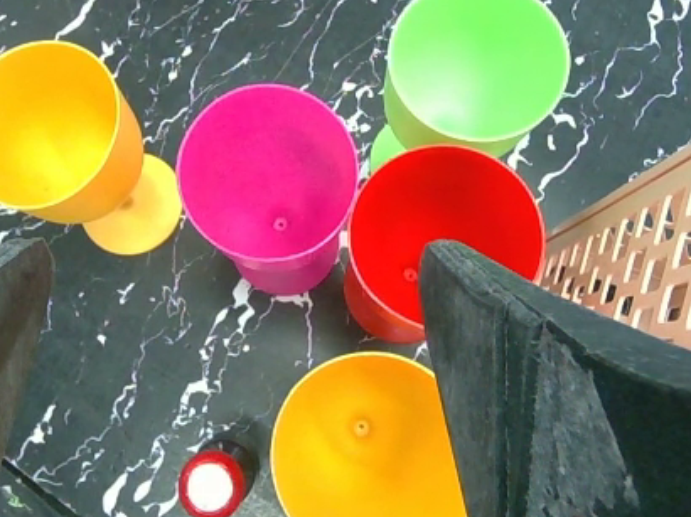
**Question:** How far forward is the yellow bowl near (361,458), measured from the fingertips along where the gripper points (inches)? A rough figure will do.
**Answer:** 1 inch

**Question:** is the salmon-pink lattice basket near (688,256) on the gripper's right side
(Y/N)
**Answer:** Y

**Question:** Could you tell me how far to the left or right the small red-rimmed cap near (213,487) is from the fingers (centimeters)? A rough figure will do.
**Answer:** Left: 2 centimeters

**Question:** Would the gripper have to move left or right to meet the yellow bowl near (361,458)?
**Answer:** Right

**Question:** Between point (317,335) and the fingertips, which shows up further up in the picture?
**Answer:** The fingertips

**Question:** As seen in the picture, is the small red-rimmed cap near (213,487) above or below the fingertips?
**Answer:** Below

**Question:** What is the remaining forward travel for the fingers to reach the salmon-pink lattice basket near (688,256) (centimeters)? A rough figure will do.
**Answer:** 4 centimeters

